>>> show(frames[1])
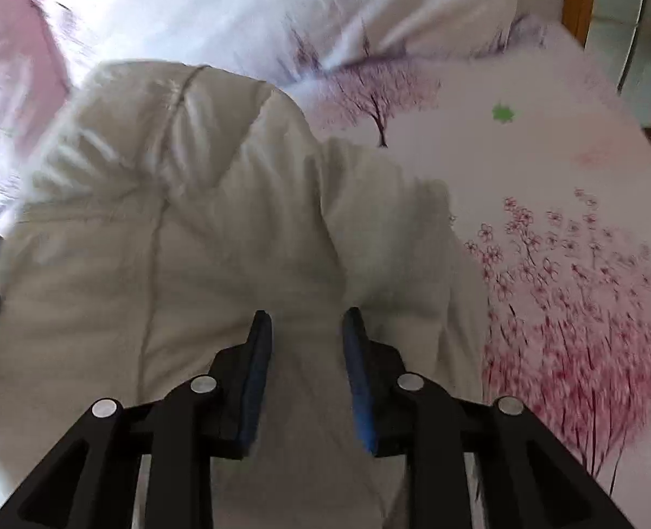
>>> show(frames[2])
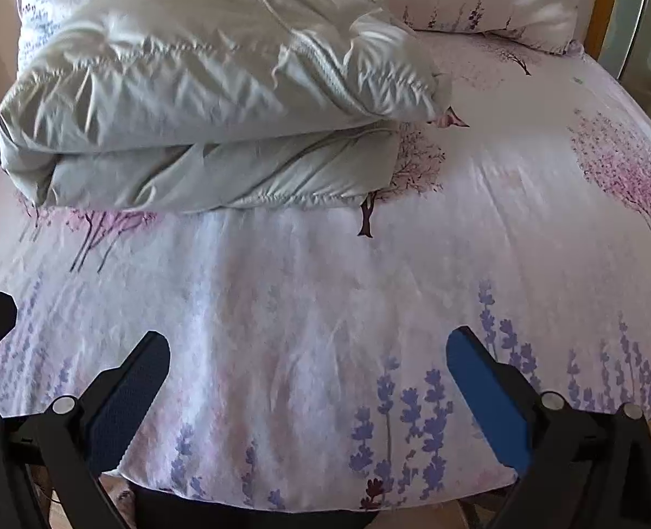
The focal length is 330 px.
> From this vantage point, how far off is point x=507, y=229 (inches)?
About 7.4 inches.
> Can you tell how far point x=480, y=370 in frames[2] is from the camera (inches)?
About 3.4 inches.
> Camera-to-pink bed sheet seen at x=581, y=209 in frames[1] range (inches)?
About 7.3 inches.
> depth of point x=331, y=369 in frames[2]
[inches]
About 5.8 inches.
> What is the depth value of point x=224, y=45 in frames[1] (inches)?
About 9.3 inches.
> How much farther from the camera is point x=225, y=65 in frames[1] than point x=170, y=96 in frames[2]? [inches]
5.2 inches.
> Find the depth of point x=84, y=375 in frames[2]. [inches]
About 5.6 inches.
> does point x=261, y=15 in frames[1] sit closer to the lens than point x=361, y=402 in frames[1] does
No.
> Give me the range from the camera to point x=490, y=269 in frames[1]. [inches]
About 7.5 inches.
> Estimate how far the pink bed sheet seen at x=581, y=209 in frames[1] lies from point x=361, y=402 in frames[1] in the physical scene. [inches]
About 8.4 inches.
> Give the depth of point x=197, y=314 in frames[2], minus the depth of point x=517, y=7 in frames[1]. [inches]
-2.2 inches.
